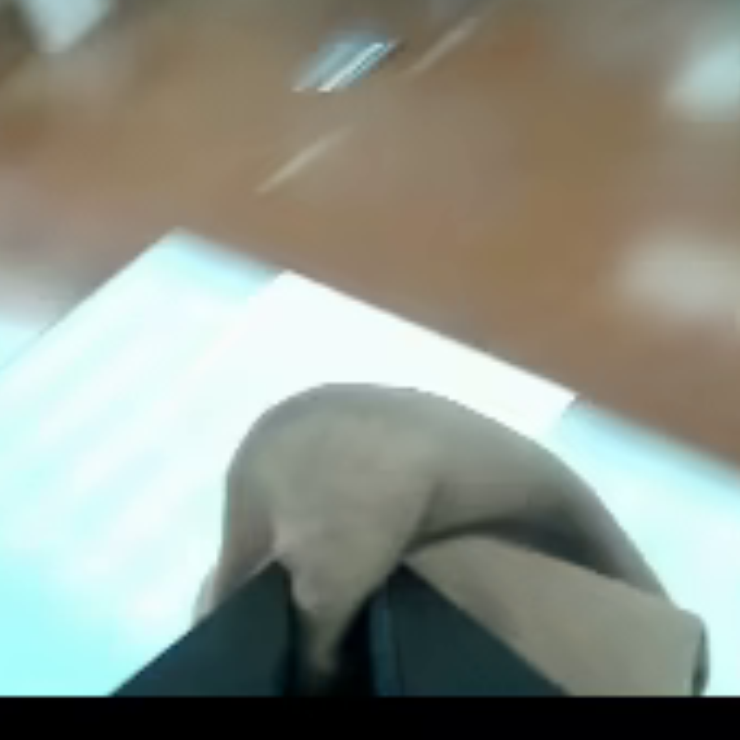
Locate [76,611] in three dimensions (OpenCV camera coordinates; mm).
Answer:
(-228, 188, 762)

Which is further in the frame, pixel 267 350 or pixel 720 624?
pixel 267 350

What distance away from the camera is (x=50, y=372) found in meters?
0.95

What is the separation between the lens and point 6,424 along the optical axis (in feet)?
3.01

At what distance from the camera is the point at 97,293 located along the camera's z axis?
1.03 meters

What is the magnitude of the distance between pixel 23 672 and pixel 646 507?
0.48m

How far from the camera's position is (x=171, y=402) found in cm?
90.0

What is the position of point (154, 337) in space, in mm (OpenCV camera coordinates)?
(-210, -32, 965)

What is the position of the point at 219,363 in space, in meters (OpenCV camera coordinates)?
(-0.140, -0.006, 0.925)

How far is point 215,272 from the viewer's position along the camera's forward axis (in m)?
1.02

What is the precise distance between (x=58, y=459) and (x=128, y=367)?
0.12 meters

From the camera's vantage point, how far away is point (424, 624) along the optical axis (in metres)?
0.16

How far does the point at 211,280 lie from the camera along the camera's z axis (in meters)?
1.01

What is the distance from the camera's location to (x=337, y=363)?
90.1 centimetres

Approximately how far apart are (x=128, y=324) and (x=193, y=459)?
205 millimetres

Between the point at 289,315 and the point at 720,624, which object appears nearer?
the point at 720,624

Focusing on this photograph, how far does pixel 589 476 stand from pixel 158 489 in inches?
13.82

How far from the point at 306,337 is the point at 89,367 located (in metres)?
0.21

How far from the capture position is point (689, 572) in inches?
27.41

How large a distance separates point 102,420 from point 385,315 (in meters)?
0.28
